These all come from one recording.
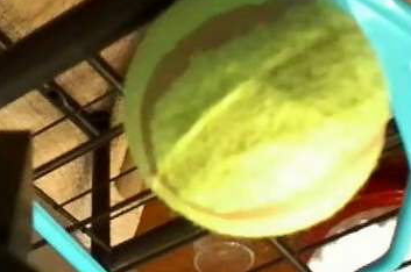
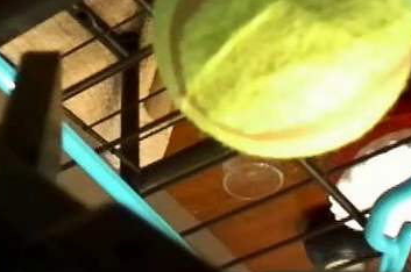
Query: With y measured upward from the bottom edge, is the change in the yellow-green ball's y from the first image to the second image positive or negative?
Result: positive
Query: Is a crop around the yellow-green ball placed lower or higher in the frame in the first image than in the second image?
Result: lower
